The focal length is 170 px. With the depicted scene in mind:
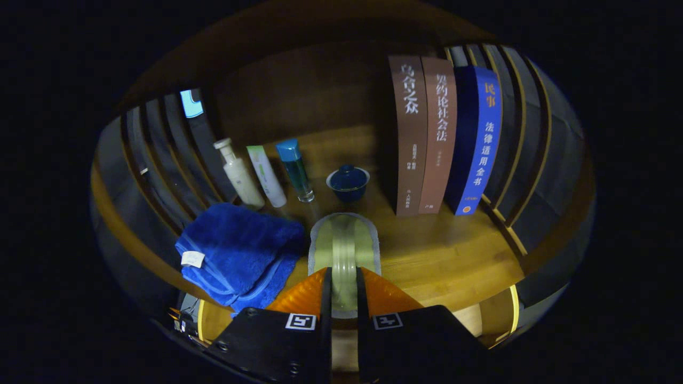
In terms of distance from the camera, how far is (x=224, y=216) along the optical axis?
0.745ft

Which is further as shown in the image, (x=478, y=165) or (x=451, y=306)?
(x=478, y=165)

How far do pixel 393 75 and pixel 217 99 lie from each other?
1.284 feet

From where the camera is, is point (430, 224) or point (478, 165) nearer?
point (478, 165)

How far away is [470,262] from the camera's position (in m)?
0.178

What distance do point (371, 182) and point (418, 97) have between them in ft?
0.765

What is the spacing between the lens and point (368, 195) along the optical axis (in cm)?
33.0

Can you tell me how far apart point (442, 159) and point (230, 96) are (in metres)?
0.442

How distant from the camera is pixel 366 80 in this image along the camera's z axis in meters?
0.255

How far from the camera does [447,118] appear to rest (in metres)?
0.158

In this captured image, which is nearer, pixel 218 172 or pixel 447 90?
pixel 447 90

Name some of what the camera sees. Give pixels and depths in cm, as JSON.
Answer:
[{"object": "wooden counter", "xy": [453, 256], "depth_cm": 19.4}, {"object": "blue cap", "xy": [289, 150], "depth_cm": 25.9}]

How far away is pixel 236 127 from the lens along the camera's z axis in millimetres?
316

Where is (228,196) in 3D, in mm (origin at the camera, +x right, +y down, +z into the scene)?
(-273, -9, 342)

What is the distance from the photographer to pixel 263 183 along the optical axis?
12.02 inches

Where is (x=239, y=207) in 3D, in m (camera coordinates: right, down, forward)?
(-0.172, 0.016, 0.247)

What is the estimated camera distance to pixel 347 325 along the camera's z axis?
5.37 inches

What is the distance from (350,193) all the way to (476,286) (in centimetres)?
25.4
